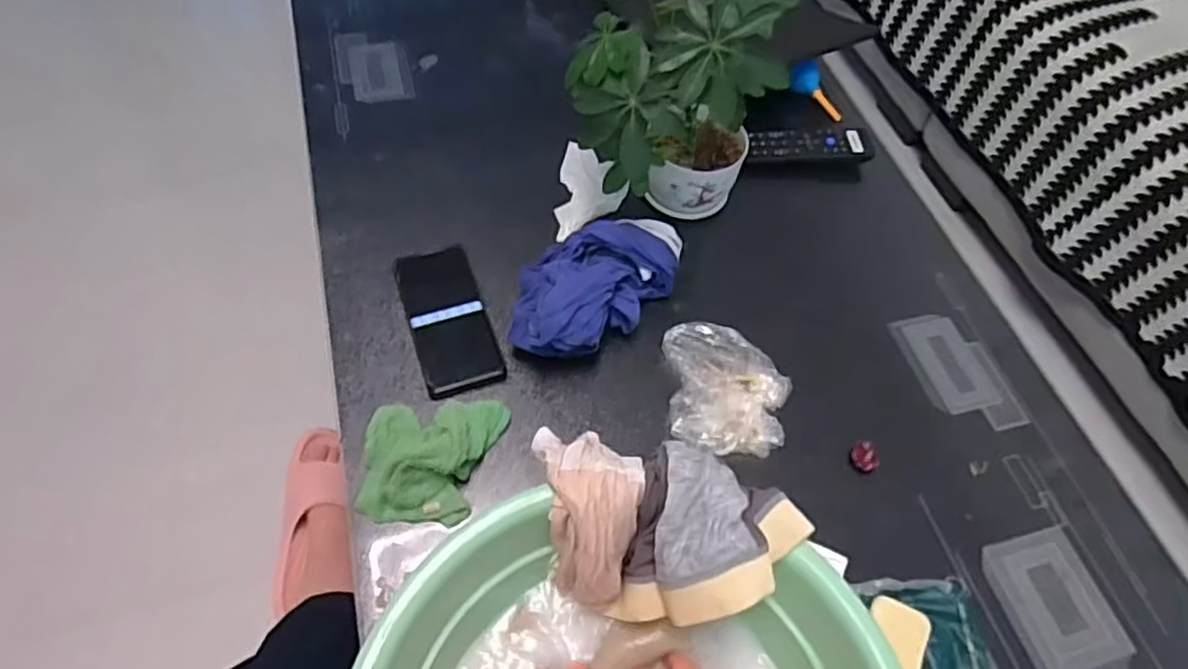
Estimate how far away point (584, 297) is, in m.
0.660
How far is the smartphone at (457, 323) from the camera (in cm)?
70.5
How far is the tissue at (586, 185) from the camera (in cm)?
80.4
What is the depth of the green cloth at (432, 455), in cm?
61.2
